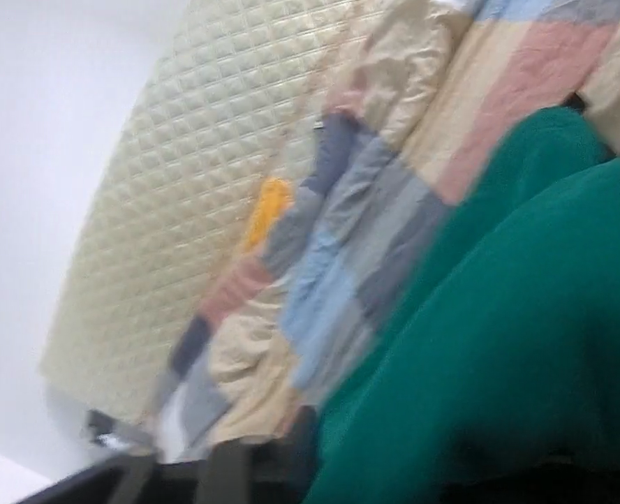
- Given 2 m, is the spot at pixel x=153, y=350 nearer the camera than that?
- Yes
- At what distance from the camera does the spot at pixel x=198, y=24 appear? Round it.
- Approximately 1.13 m
- Depth estimate for the spot at pixel x=116, y=160, please. Round it.
- Approximately 1.21 m
- How far does the spot at pixel x=297, y=63 lie from the point of view of this shot? Round it.
- Approximately 1.15 m
- What distance separates the spot at pixel x=116, y=160 from the spot at pixel x=288, y=8? Round it.
- Approximately 0.55 m
- What's the distance from my viewpoint to the spot at pixel x=590, y=72? Round it.
- Approximately 0.39 m
